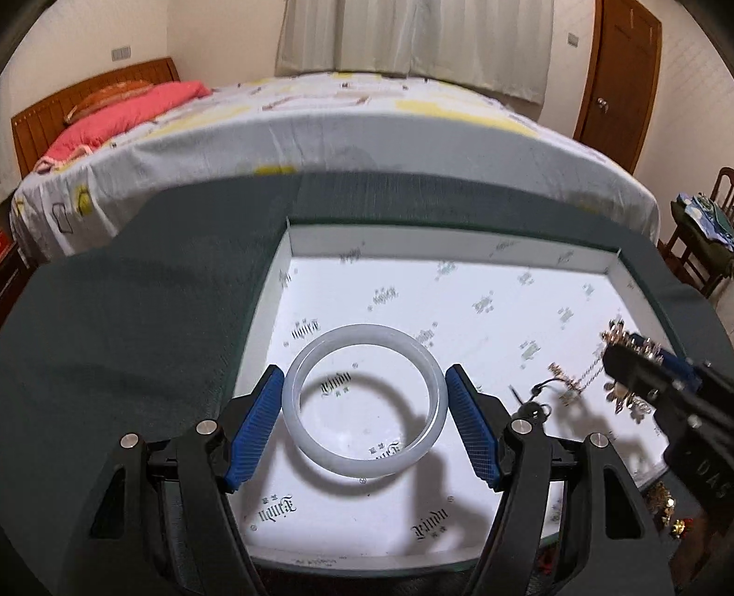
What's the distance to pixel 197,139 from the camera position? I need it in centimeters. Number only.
38.6

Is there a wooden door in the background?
Yes, there is a brown wooden door at the upper right.

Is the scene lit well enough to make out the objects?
Yes, the room is lit well enough to see the objects clearly, though there are some shadows.

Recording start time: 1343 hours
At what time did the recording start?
1343 hours

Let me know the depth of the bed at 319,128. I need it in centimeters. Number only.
38.4

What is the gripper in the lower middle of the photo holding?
It is holding a smooth white ring that looks like a bangle.

